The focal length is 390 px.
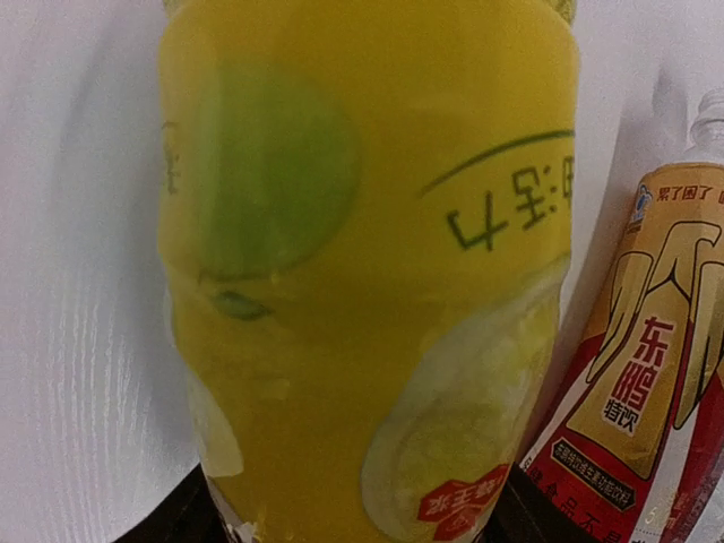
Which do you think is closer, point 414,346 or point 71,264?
point 414,346

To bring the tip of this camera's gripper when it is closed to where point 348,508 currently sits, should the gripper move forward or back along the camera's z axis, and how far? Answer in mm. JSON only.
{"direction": "back", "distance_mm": 40}

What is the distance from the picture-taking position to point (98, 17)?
75 mm

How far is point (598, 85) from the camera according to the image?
114 mm

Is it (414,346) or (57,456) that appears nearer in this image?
(414,346)

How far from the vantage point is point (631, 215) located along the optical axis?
0.11m

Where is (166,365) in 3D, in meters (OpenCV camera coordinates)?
(-0.051, 0.026, 0.096)

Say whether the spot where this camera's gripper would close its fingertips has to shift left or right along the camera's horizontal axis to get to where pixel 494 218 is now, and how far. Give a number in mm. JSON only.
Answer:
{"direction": "right", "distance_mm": 21}

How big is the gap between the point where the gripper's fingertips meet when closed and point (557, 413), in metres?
0.07

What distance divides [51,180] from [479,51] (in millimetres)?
105

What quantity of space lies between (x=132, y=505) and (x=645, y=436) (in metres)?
0.16

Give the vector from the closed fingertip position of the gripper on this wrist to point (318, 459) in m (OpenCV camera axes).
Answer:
(-0.005, -0.025, -0.041)

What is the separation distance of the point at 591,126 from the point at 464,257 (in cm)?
10.7

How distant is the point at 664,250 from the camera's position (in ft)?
0.30

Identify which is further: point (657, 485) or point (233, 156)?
point (657, 485)

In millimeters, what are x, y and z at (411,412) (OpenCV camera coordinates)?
(8, 20, 52)

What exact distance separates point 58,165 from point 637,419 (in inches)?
6.77

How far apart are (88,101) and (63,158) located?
0.02 metres

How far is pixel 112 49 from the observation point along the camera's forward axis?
0.258ft

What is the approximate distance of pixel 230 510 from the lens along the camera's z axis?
60 mm

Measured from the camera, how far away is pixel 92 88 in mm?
79

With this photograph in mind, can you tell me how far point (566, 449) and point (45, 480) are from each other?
175 mm

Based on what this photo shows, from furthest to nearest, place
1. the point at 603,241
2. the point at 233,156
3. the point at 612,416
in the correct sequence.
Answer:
1. the point at 603,241
2. the point at 612,416
3. the point at 233,156

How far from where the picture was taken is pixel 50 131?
7.8cm

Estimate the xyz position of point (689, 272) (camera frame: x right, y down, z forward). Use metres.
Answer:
(0.094, 0.000, 0.081)

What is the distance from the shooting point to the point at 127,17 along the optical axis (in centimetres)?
7.8

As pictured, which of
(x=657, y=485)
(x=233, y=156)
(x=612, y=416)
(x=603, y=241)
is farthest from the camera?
(x=603, y=241)
